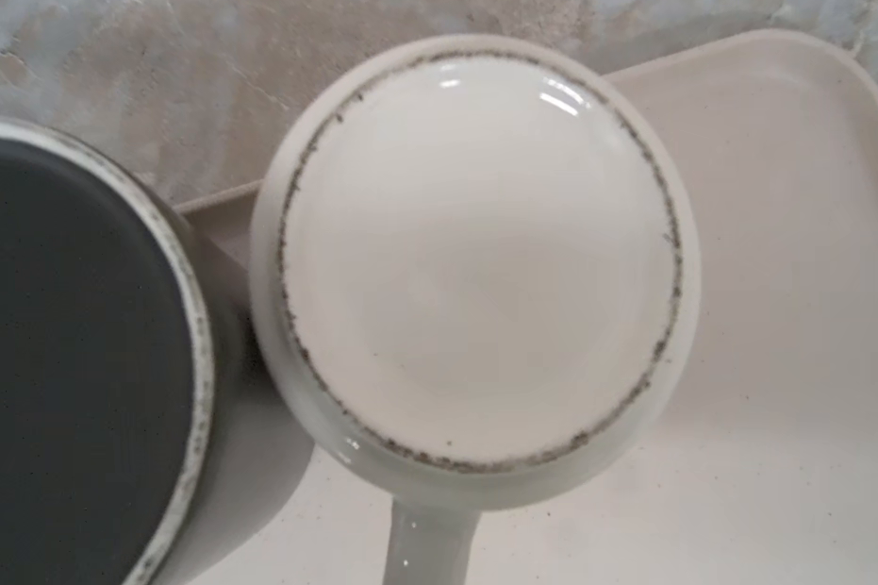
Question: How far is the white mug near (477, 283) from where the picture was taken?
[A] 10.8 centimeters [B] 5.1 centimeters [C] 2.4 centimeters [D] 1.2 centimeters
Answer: [A]

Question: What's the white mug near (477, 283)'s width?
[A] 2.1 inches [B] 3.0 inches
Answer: [B]

